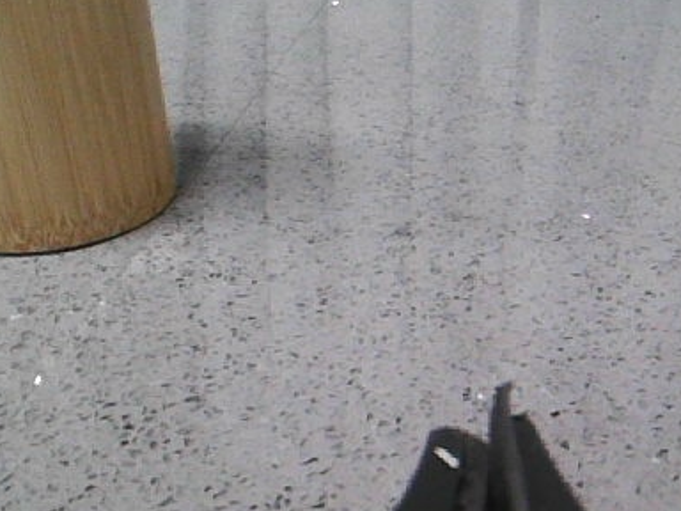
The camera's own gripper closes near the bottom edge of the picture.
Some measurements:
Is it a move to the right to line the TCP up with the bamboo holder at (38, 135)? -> no
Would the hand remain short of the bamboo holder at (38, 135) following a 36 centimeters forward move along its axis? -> no
